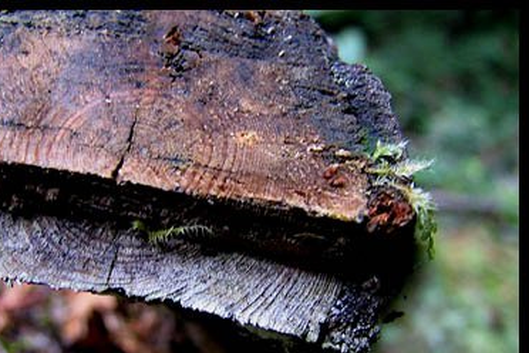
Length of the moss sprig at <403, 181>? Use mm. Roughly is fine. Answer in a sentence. Taking its longest dimension, the moss sprig at <403, 181> measures about 48 millimeters.
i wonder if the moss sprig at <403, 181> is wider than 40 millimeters nope
